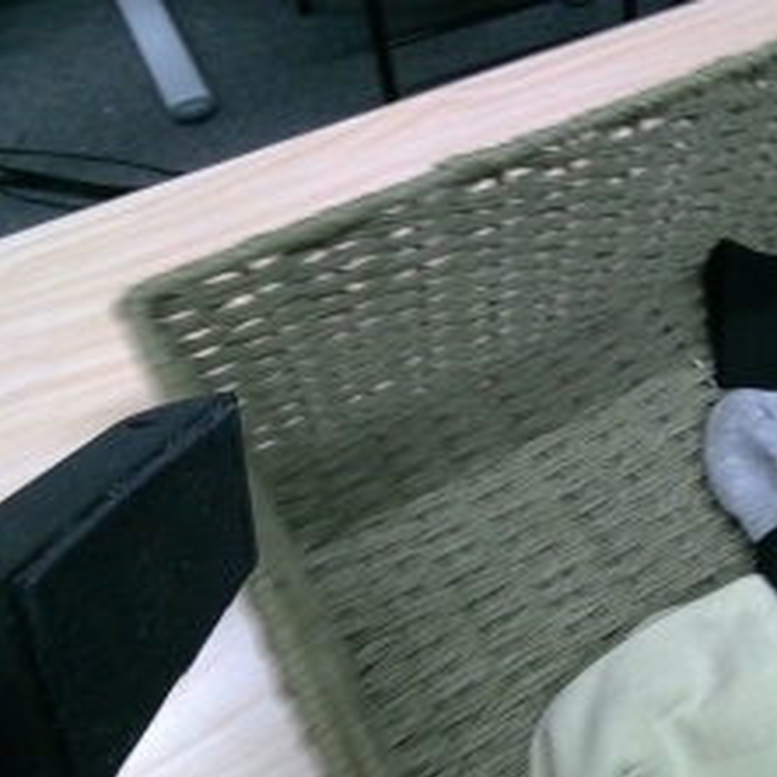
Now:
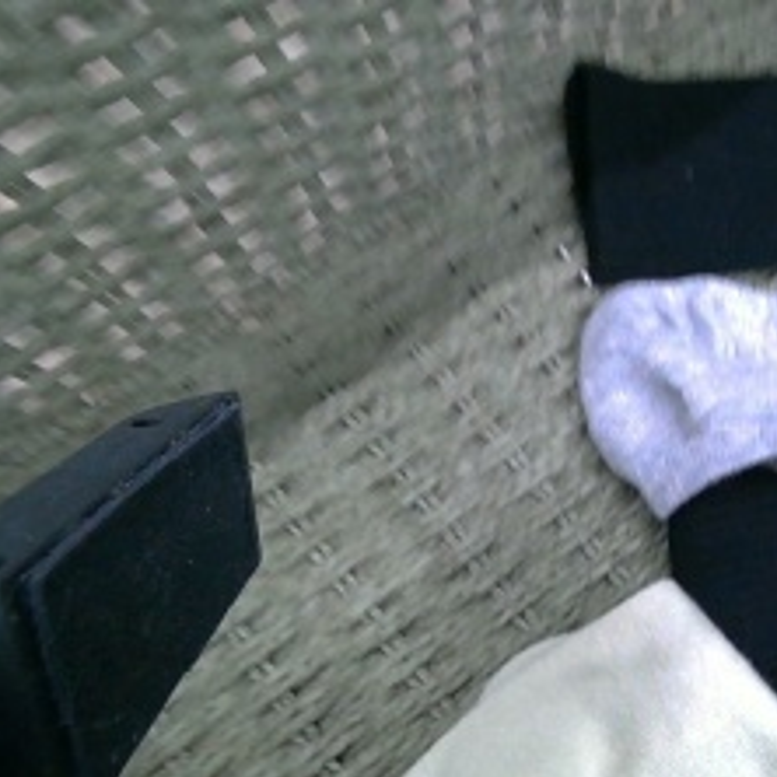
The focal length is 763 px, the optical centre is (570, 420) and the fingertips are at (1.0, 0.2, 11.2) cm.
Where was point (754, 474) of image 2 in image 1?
out of view
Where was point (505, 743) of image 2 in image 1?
[646, 662]
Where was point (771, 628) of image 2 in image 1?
out of view
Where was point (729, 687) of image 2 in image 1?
out of view
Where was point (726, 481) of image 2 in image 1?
out of view
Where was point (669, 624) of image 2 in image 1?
[760, 599]
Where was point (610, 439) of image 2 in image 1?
[724, 486]
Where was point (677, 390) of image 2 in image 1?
[772, 458]
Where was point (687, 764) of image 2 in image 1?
[765, 685]
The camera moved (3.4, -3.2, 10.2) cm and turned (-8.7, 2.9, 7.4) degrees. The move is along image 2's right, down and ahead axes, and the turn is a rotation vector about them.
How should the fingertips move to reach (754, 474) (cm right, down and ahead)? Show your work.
In image 1: out of view, so can't triangulate
Depth ~ 19.1 cm
Right of the camera = (x - centre x) * depth / focal length = (754 - 570) * 19.1 / 763 = 4.6 cm
Down from the camera = (y - centre y) * depth / focal length = (474 - 420) * 19.1 / 763 = 1.4 cm
From the fingertips = (right, down, depth) - fingertips = (4.6, 1.4, 19.1) - (1.0, 0.2, 11.2) = (3.6, 1.2, 7.9) cm
Between the fingers? no
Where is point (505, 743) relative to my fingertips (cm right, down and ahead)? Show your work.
In image 1: (646, 662)
Lens distortion: small
Corrected for the turn = (646, 662) rotated by (8.7, -2.9, -7.4) degrees = (627, 530)
Disparity in y = 530 - 743 = -213 px
Pixels from centre = 530 - 420 = 110 px
Depth = (focal length * move down - pixels from centre * move ahead) / disparity = (763 * (-3.2) - 110 * 10.2) / (-213) = (-2441.6 - 1122) / (-213) = -3563.6 / (-213) = 16.7 cm
Right of the camera = (x - centre x) * depth / focal length = (505 - 570) * 16.7 / 763 = -1.4 cm
Down from the camera = (y - centre y) * depth / focal length = (743 - 420) * 16.7 / 763 = 7.1 cm
From the fingertips = (right, down, depth) - fingertips = (-1.4, 7.1, 16.7) - (1.0, 0.2, 11.2) = (-2.4, 6.9, 5.5) cm
Between the fingers? no
